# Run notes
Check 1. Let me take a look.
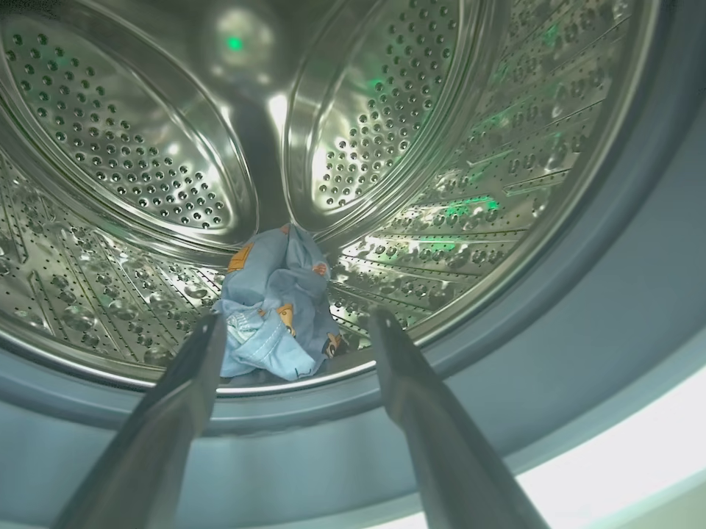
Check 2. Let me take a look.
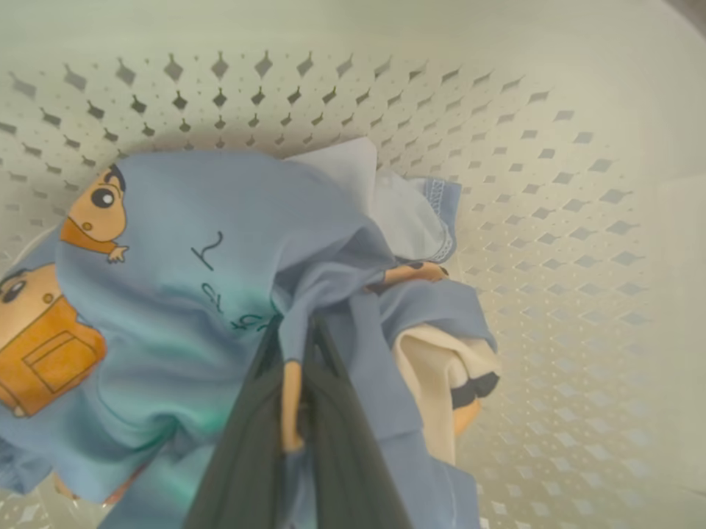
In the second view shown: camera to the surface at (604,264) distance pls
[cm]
14.6 cm
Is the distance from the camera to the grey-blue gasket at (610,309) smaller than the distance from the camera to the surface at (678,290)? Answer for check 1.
no
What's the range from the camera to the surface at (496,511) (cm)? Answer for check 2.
18.6 cm
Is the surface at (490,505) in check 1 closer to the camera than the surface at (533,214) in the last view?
yes
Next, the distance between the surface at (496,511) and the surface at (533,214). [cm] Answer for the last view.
14.4 cm
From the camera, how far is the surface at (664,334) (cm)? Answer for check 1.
13.1 cm
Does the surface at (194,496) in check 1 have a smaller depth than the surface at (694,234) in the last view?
no
